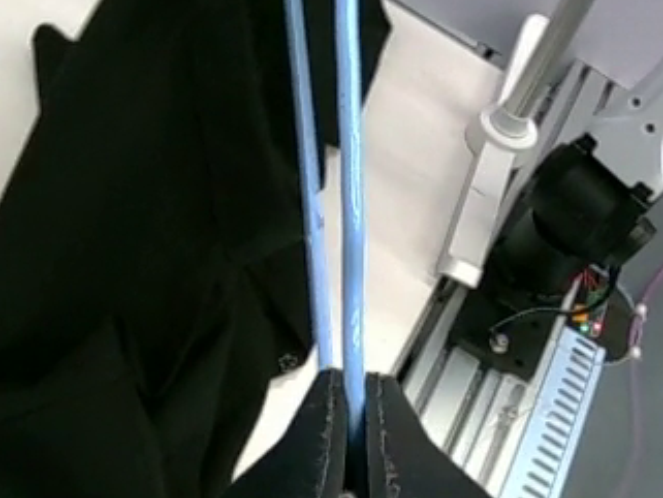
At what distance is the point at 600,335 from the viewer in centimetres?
63.5

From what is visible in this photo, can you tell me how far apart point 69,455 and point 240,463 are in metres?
0.119

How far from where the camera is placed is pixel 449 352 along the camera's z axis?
583 mm

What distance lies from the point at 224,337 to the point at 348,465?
0.382m

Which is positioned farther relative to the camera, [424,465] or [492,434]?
[492,434]

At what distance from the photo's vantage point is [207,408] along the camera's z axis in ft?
1.540

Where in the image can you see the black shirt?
(166,199)

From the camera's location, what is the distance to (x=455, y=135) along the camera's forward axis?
0.724 meters

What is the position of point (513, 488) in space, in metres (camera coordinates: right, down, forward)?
(0.123, 0.162, 0.532)

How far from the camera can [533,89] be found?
67.1cm

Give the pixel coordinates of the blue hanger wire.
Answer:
(345, 96)

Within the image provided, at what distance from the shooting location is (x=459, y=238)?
24.67 inches

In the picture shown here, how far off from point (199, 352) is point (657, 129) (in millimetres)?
306

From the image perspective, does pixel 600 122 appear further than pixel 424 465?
Yes

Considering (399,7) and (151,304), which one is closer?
(151,304)

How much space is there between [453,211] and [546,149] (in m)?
0.143

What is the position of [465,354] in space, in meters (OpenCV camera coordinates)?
(0.099, 0.078, 0.585)

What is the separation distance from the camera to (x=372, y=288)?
1.959 feet

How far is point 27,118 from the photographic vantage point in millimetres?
590
